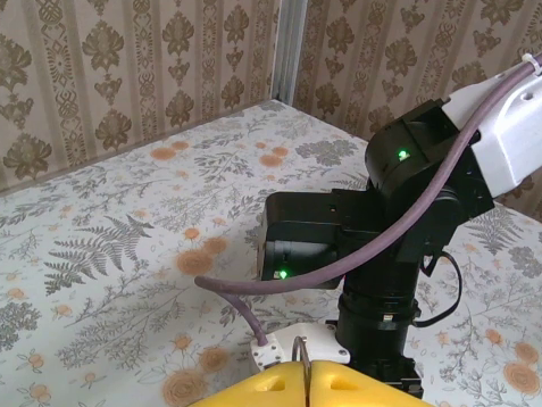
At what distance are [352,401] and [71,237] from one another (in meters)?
0.566

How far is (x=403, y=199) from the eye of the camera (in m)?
0.276

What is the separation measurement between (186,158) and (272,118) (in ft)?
0.787

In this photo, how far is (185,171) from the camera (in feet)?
2.370

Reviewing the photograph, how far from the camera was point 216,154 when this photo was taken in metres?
0.777

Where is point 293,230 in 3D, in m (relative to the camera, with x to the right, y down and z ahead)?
(0.016, 0.018, 0.302)

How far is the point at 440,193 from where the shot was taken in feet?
0.868

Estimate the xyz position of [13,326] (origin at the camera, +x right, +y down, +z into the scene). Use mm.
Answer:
(-260, 125, 454)

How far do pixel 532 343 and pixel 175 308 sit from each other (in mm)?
421

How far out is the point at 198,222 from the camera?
62.2 cm

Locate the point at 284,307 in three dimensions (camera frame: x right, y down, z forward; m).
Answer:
(0.016, 0.121, 0.512)

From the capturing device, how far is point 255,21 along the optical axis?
905mm

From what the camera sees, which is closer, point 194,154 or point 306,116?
point 194,154

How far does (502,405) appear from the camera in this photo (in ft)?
1.418

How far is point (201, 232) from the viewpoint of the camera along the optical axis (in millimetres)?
604

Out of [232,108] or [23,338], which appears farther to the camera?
[232,108]

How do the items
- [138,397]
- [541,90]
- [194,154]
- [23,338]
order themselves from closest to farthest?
[541,90] → [138,397] → [23,338] → [194,154]

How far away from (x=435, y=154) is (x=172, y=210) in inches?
17.32

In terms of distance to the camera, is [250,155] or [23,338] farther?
[250,155]

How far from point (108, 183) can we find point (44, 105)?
139mm

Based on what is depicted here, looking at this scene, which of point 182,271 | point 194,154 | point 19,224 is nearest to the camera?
point 182,271

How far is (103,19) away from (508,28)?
628 mm

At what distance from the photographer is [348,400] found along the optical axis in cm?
7.1
